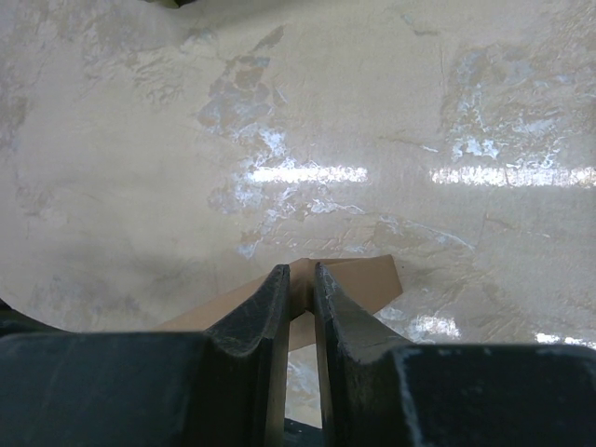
1. how far ahead along the gripper direction is the plain brown corrugated-cardboard paper box at x=369, y=279
Give it in centimeters. Round it.
4 cm
2. how much do we shift the wrist sideways to center the fingers on the plain brown corrugated-cardboard paper box at x=369, y=279
Give it in centimeters. Round it.
4 cm right
